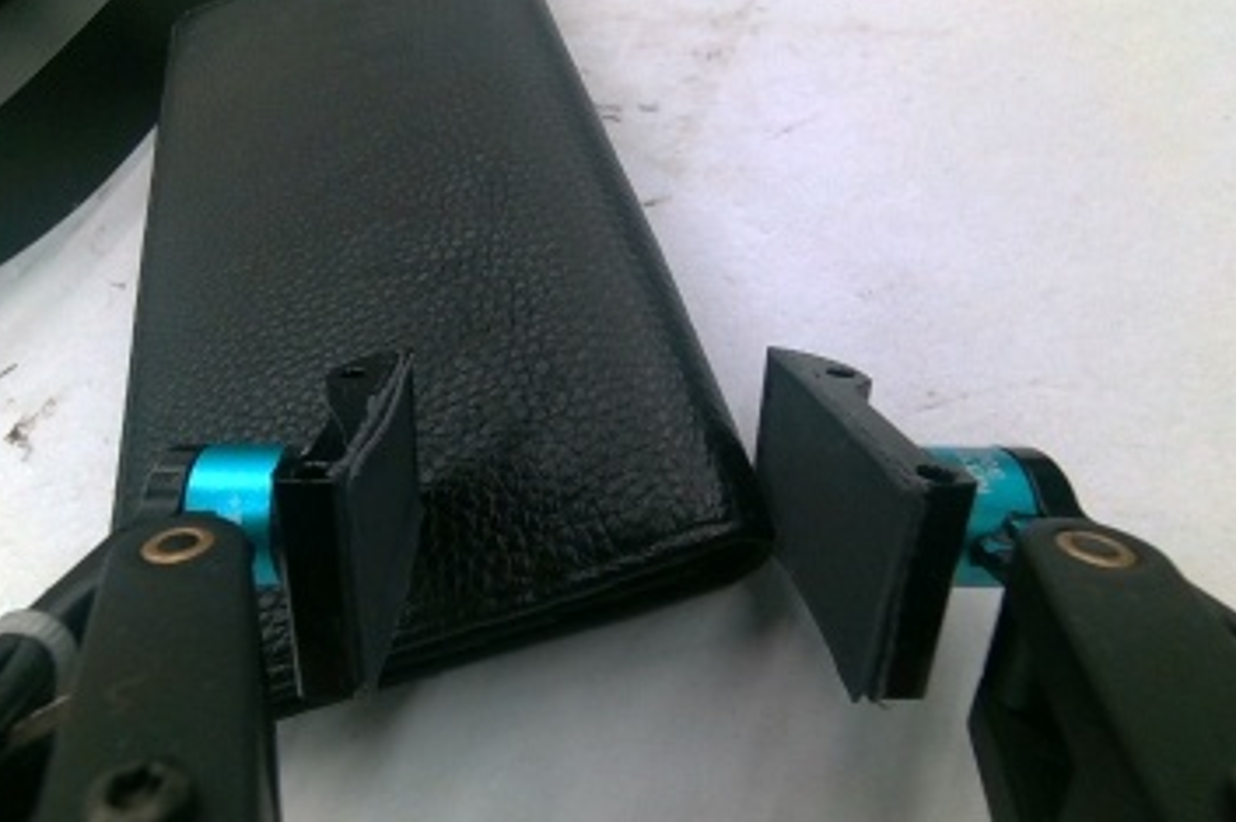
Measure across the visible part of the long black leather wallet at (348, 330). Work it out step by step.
Physical size ≈ 9.5 cm
Opposite edges: (128, 401), (648, 235)
Apparent size = √((648 - 128)² + (401 - 235)²) = 546 px
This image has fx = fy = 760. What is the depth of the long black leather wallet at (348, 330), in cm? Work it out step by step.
Distance = focal length · physical size / apparent size = 760 · 9.5 / 546 = 13.2 cm
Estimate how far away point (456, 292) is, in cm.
12.6
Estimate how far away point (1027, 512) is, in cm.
7.3
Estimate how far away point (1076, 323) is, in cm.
11.1
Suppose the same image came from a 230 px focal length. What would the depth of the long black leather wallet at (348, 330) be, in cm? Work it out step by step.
Distance = focal length · physical size / apparent size = 230 · 9.5 / 546 = 4.0 cm
